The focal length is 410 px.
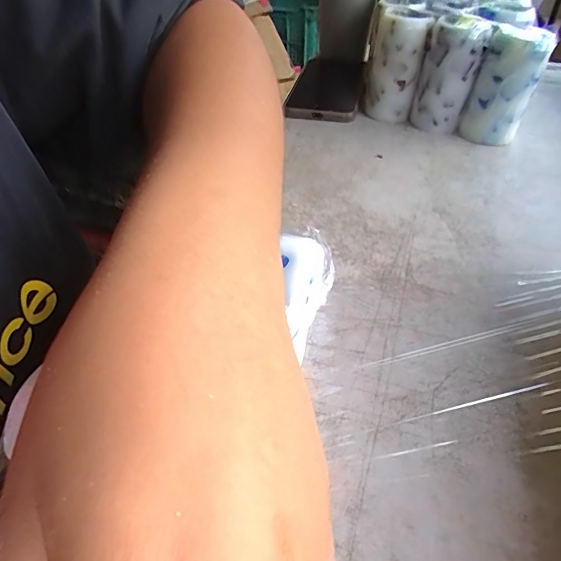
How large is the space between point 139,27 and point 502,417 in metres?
0.255

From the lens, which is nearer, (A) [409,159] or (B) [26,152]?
(B) [26,152]

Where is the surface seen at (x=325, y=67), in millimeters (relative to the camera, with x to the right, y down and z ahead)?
(64, -306, 589)

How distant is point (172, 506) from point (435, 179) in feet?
1.136

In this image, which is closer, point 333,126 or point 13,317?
point 13,317

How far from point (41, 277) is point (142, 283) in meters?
0.142

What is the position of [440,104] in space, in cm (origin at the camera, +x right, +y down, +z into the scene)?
(15.5, -17.1, 39.9)

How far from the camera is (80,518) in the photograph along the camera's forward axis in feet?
0.230

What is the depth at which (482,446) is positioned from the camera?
193 mm

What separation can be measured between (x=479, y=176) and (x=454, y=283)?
5.83 inches

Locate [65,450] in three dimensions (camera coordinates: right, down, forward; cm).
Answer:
(-4.1, 3.2, 7.8)

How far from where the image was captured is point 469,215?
1.046ft

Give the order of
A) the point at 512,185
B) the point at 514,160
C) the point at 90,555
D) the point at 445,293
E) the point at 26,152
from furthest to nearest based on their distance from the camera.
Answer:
1. the point at 514,160
2. the point at 512,185
3. the point at 445,293
4. the point at 26,152
5. the point at 90,555

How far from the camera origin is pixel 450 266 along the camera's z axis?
0.277m

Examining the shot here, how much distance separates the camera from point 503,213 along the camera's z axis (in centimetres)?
31.8

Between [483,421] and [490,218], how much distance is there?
0.569 ft

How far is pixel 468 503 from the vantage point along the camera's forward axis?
17.5cm

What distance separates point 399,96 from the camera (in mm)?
410

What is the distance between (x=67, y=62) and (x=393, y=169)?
26.1 centimetres

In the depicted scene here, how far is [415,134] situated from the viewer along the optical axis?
41.4 cm

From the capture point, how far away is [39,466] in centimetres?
8.0

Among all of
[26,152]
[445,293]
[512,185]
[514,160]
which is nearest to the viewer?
[26,152]

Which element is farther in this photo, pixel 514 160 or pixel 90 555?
pixel 514 160
